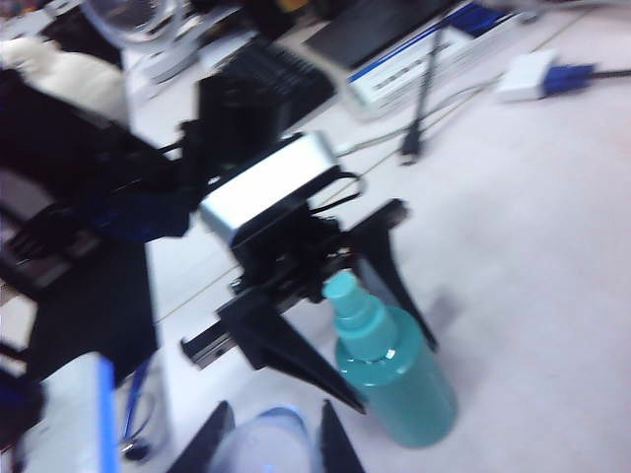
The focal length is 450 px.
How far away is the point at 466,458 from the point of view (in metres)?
0.241

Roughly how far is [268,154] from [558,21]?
44.1 centimetres

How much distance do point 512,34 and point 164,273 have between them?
0.483 m

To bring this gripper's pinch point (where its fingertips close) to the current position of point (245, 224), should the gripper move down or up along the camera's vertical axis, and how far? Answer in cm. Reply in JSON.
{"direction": "up", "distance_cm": 4.2}

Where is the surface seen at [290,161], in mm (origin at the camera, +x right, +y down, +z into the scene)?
(-15, -35, 214)

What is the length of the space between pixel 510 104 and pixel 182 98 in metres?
0.761

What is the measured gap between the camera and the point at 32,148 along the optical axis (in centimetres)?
27.8

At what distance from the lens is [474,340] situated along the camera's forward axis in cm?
28.4

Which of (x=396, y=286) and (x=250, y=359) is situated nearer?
(x=396, y=286)

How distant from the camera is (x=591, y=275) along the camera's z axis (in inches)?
10.89

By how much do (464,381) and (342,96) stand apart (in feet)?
1.466

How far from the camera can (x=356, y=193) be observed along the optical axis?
1.454 feet

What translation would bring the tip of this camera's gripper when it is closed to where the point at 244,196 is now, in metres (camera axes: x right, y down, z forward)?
(-0.026, -0.055, 0.109)

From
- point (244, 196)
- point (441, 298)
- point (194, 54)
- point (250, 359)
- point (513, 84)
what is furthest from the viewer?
point (194, 54)

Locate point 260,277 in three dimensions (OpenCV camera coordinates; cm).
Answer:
(-3.7, 2.6, 27.5)

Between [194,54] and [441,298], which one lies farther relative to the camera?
[194,54]

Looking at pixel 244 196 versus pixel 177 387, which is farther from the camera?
pixel 177 387

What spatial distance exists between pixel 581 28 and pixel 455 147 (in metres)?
0.195

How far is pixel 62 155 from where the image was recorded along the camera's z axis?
11.29 inches

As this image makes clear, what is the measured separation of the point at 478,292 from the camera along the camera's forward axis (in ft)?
1.006

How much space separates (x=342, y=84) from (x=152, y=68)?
0.705m

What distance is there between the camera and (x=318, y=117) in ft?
1.978

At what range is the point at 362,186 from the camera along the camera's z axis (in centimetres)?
45.2

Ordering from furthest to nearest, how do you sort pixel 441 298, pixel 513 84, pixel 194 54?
1. pixel 194 54
2. pixel 513 84
3. pixel 441 298

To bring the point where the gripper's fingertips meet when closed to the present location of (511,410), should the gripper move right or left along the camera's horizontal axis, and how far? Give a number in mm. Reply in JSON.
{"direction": "right", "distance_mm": 113}

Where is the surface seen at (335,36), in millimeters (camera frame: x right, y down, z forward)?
(24, -328, 745)

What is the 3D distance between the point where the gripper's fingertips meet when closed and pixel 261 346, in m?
0.183
